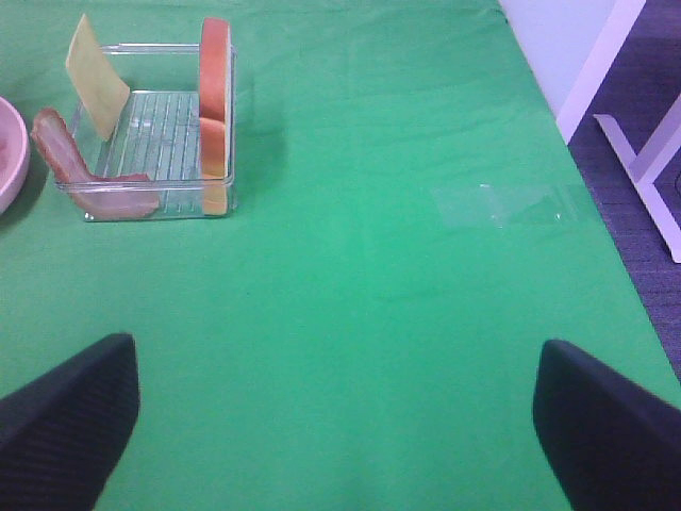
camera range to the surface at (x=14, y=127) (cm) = 46.1
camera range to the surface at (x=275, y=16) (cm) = 65.1
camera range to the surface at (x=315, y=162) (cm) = 49.6
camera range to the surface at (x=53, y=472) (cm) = 8.6
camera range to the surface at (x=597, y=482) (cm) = 9.8
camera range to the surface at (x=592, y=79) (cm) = 55.9
